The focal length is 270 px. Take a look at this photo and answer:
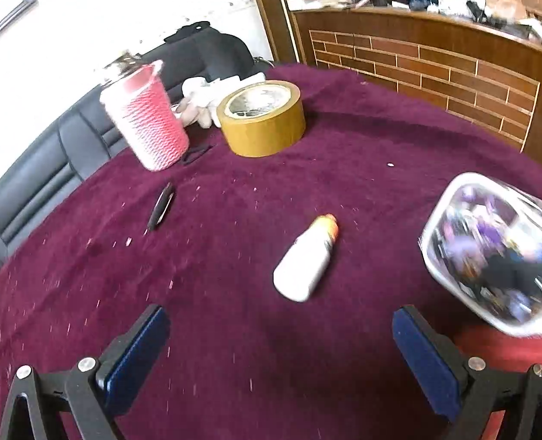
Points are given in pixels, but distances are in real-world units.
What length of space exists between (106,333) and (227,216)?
0.167 m

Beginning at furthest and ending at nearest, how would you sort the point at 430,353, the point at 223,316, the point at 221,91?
the point at 221,91
the point at 223,316
the point at 430,353

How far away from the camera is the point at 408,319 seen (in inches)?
3.49

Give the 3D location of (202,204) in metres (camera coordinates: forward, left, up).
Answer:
(0.272, 0.072, 0.016)

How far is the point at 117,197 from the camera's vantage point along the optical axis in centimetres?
33.5

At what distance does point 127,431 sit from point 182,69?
1374 millimetres

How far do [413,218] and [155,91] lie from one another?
31.5cm

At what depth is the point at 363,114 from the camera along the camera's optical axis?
11.76 inches

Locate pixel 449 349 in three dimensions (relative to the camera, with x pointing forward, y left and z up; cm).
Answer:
(6.7, -6.0, -4.4)

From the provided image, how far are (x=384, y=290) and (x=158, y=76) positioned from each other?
33.7cm

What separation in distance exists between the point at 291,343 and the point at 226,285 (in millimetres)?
70

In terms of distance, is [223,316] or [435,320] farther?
[223,316]

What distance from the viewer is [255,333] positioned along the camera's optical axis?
17.0cm

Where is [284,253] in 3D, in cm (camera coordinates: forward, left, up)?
(20.7, -1.1, -2.6)

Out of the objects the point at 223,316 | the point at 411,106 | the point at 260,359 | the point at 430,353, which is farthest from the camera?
the point at 411,106

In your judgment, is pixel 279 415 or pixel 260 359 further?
pixel 260 359

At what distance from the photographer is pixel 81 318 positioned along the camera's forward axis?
215mm

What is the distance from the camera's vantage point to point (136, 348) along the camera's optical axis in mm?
76

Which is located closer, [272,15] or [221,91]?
[221,91]

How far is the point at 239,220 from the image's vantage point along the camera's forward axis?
0.243 metres

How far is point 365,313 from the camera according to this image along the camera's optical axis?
15.9cm

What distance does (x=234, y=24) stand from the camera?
50.39 inches

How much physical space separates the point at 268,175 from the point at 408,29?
2.484 feet
